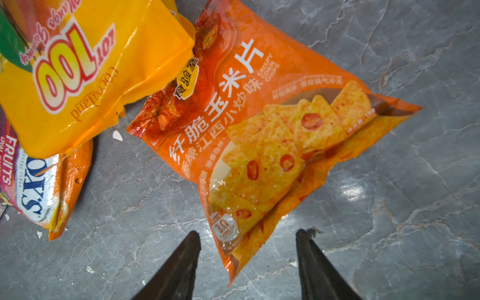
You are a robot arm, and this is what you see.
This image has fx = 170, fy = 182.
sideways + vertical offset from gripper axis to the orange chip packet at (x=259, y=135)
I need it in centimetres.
0.8 centimetres to the right; 5.1 centimetres up
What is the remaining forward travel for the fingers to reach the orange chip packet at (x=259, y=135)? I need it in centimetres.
Around 2.2 centimetres
